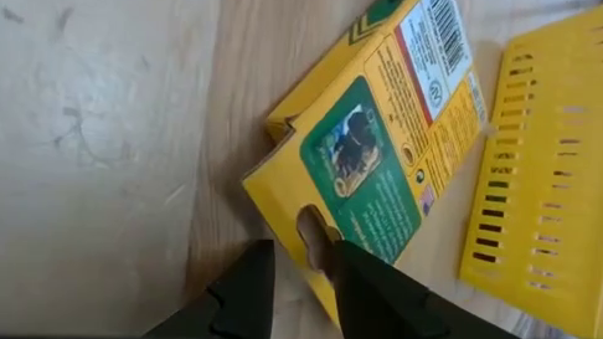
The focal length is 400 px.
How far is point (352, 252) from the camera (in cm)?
9.5
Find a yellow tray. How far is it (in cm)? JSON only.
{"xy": [561, 207], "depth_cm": 16.4}
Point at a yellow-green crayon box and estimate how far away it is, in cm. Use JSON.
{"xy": [366, 159], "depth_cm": 11.9}
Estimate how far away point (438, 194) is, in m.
0.15
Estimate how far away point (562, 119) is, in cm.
16.9
